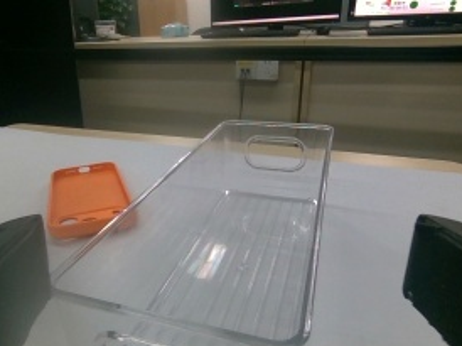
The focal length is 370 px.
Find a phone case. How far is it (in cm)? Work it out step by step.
Location: (88, 198)
Opposite edges: (49, 206), (128, 194)
Size in the image = sqrt((128 - 49)**2 + (206 - 194)**2) = 80 px
Real size ~ 7.7 cm
Depth = focal length * real size / size in the image = 370 * 7.7 / 80 = 35.6 cm
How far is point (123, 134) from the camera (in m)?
0.655
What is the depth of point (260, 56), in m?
1.270
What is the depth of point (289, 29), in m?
1.645
